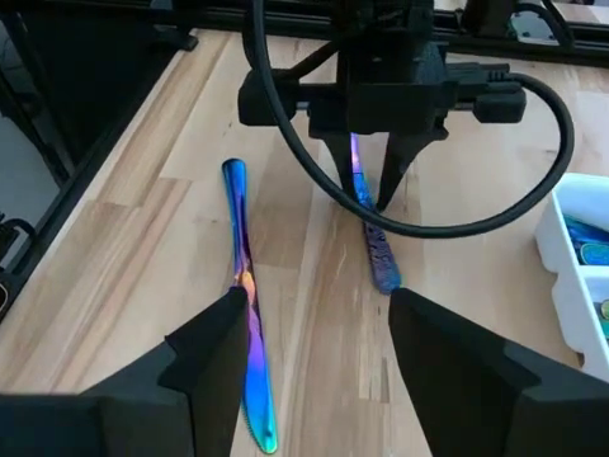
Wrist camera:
(1) Check whether the distance from the camera to pixel (141, 371) exceeds 3.9 cm.
Solution: yes
(2) which of pixel (430, 314) and pixel (231, 121) does the camera see from farther away
Solution: pixel (231, 121)
(3) Is the gap between the camera and pixel (551, 57) smaller than 30 cm?
Solution: no
(4) How far does pixel (66, 72) lie from the point of view of this shot? Report lengths in centimeters. Number only.
Solution: 77.6
(5) Does the camera see pixel (520, 411) from a shorter distance than pixel (140, 84)?
Solution: yes
